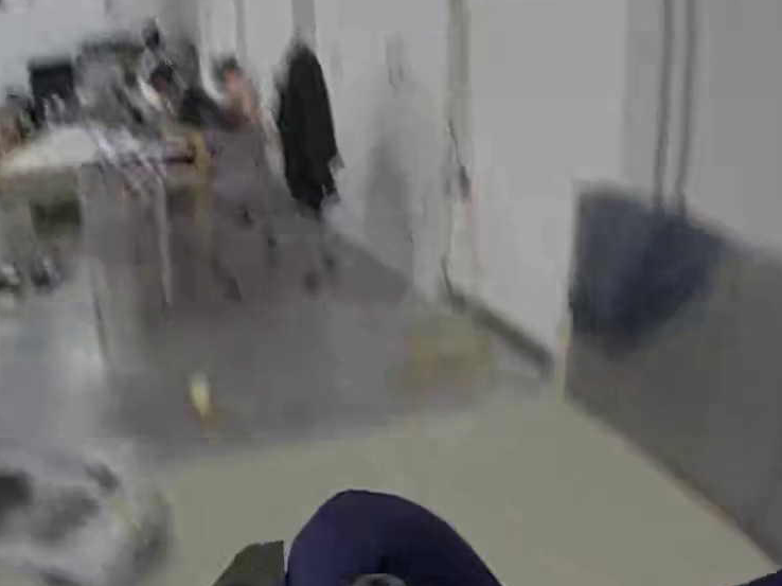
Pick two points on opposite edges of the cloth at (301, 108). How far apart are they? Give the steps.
Physical size ≈ 78.6 cm
Edges: (292, 52), (319, 211)
Size in the image = √((319 - 292)² + (211 - 52)²) = 161 px
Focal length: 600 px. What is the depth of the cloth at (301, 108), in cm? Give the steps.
Distance from the camera = focal length · physical size / size in the image = 600 · 78.6 / 161 = 292.9 cm
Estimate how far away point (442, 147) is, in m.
2.653
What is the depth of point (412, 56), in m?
2.778
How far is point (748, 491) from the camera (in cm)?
67.6
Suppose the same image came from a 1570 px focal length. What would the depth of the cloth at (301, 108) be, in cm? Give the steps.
Distance from the camera = focal length · physical size / size in the image = 1570 · 78.6 / 161 = 766.5 cm
